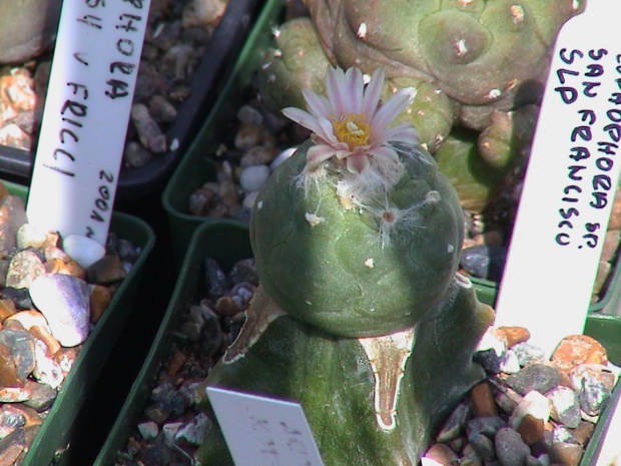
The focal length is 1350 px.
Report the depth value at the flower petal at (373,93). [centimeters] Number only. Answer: 20.8
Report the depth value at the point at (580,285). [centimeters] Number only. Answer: 26.5
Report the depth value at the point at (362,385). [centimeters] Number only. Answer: 22.2
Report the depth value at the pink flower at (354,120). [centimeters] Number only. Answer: 20.7
